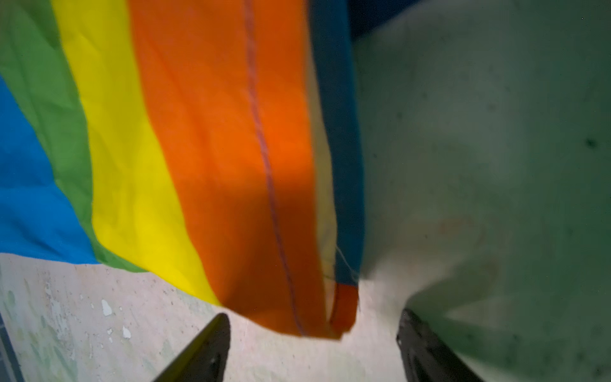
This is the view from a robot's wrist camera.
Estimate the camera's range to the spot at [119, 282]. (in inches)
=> Approximately 8 inches
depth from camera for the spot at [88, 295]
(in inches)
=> Approximately 9 inches
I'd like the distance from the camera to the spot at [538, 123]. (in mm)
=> Approximately 66 millimeters
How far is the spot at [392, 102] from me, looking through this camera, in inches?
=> Approximately 3 inches
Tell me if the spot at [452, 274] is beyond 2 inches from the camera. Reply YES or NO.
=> YES
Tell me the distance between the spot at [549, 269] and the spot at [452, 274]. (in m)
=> Approximately 0.03 meters
